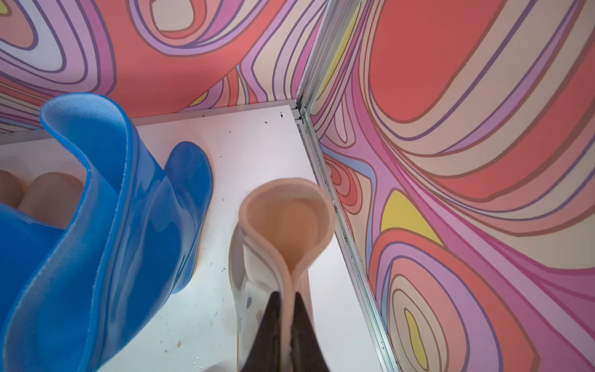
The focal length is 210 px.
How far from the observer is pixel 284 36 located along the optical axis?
387 mm

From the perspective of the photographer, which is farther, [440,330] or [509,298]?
[440,330]

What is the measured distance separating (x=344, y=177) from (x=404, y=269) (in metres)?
0.20

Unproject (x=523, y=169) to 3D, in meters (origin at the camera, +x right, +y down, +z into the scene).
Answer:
(0.203, -0.013, 0.179)

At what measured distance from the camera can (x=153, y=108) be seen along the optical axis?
0.44 meters

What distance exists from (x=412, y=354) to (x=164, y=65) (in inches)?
25.66

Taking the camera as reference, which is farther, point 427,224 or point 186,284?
point 186,284

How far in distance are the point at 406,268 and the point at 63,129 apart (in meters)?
0.43

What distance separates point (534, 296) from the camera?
191 millimetres

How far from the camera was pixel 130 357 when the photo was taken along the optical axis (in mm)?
310

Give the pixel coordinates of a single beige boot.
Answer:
[283,225]

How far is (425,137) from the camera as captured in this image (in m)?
0.26

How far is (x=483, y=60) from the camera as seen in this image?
19.1 cm

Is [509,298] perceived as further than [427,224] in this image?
No

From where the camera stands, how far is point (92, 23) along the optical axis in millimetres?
289

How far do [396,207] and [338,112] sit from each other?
0.22 m

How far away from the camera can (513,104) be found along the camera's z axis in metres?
0.18

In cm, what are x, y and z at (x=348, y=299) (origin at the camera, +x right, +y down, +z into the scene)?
(11.8, 20.3, 39.8)
